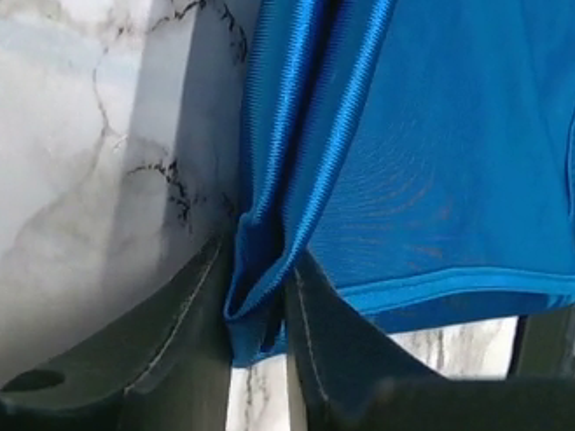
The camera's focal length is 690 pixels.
Camera-wise, the point at (415, 253) or the point at (138, 100), which is closer?
The point at (138, 100).
What is the depth value of the point at (70, 184)? Give it in m.
0.123 m.
Range to the point at (563, 348)? Give it in m.
0.351 m.
Work out which of the point at (450, 238) and the point at (110, 81) is closer to the camera.
The point at (110, 81).
What distance separates the point at (257, 30) from the camera? Give it in m.
0.140 m.
how far the point at (450, 238) from the point at (70, 184)
Give it in m.
0.126 m.
